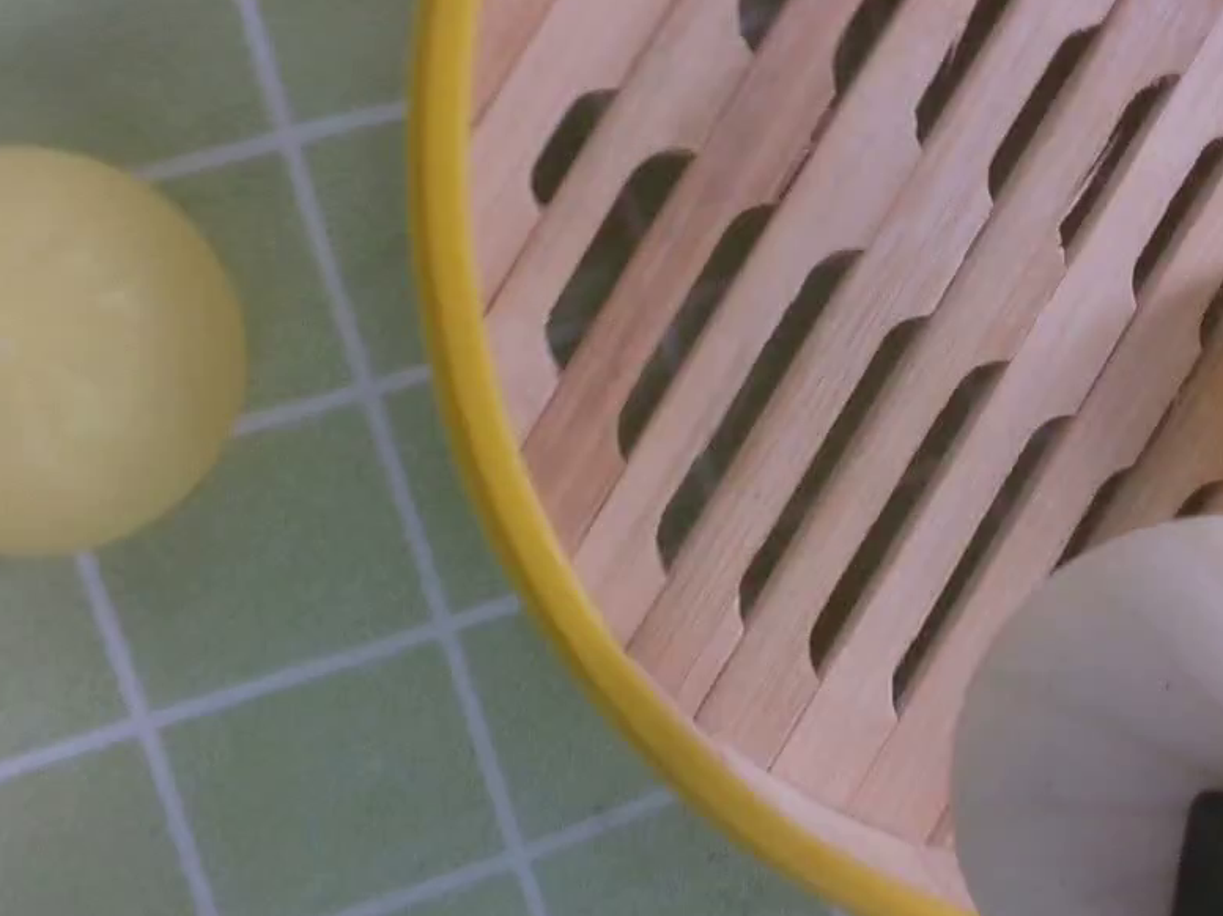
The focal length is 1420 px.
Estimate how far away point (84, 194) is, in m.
0.190
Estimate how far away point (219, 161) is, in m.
0.224
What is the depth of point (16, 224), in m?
0.188
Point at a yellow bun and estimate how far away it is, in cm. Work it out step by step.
Location: (18, 336)
Opposite edges: (23, 148), (23, 554)
Size in pixels = 554 - 148 = 406 px
Actual size ≈ 5.5 cm
Distance from the camera = focal length × actual size / size in pixels = 1420 × 5.5 / 406 = 19.2 cm
